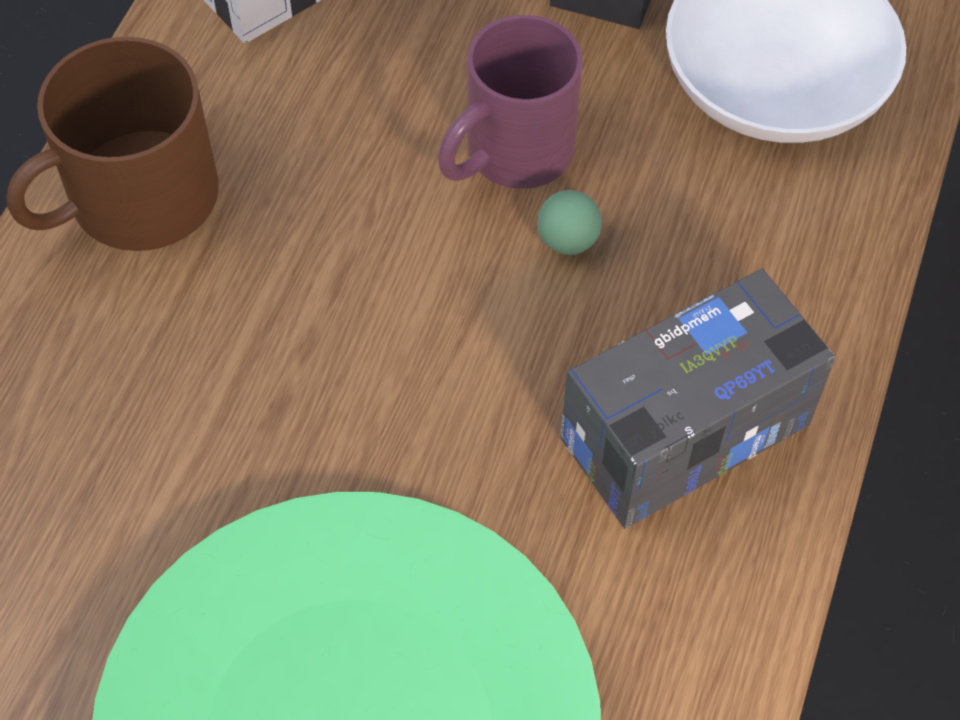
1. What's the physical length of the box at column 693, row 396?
I'd put the box at column 693, row 396 at 146mm.
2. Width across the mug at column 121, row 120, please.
My estimate is 104mm.
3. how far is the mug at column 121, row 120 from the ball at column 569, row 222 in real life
Looks like 289mm.
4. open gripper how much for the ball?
Probably around 37mm.
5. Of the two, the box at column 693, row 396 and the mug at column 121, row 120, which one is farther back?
The mug is further away.
